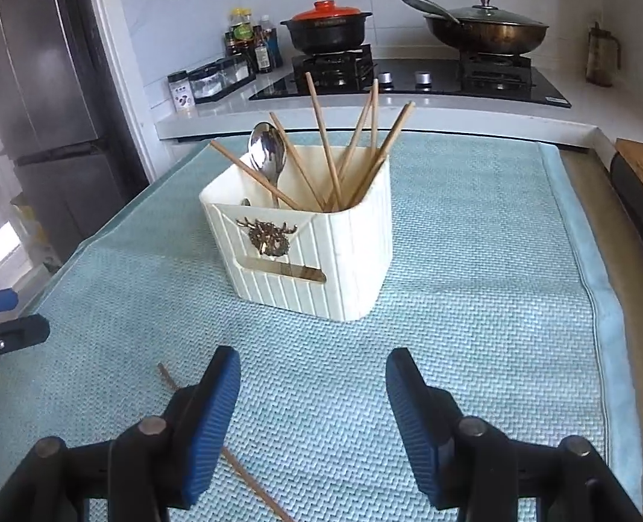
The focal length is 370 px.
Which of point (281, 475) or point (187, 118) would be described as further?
point (187, 118)

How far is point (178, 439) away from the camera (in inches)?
2.92

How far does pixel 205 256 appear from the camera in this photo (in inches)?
18.24

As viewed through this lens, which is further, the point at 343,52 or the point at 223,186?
the point at 343,52

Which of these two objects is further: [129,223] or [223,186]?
[129,223]

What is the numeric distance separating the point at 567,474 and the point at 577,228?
45.6 centimetres

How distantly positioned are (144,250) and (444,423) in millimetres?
510

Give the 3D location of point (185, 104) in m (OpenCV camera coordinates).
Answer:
(-0.357, -0.415, 0.872)

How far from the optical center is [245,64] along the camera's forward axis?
1.041 m

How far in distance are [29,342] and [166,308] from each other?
0.235m

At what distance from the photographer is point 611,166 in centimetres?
44.4

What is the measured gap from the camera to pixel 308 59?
2.956ft

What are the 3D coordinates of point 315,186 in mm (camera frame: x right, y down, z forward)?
(-6, -79, 389)

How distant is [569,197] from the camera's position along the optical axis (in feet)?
1.496

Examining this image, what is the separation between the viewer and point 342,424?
270 millimetres

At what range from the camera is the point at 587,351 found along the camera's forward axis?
10.79 inches

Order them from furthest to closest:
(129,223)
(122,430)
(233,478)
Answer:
(129,223) > (122,430) > (233,478)

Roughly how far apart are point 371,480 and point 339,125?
645 millimetres

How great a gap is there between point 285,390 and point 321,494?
0.096 meters

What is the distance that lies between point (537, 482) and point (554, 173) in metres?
0.585

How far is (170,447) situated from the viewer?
73mm

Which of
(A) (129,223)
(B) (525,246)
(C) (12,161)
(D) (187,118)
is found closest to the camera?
(B) (525,246)

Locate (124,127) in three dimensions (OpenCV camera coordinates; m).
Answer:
(-0.511, -0.348, 0.821)
